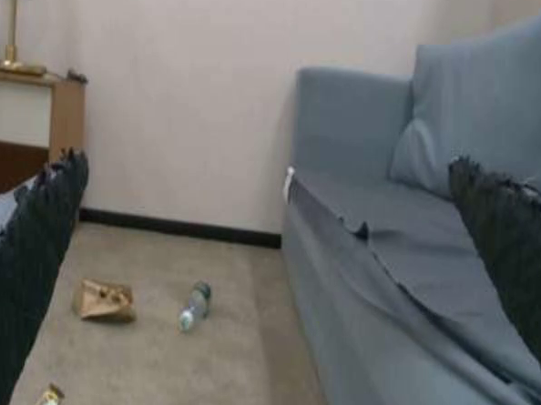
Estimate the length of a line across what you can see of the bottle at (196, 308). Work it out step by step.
Physical size ≈ 14.4 cm
Edges: (184, 331), (209, 285)
Size in pixels = sqrt((209 - 184)^2 + (331 - 285)^2) = 52 px
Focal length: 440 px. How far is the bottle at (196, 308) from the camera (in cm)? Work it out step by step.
Depth = focal length * physical size / size in pixels = 440 * 14.4 / 52 = 121.8 cm
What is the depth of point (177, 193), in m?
1.82
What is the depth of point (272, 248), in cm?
186.6
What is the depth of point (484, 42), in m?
1.35
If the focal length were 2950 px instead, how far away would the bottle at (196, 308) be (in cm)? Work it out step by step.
Depth = focal length * physical size / size in pixels = 2950 * 14.4 / 52 = 816.9 cm
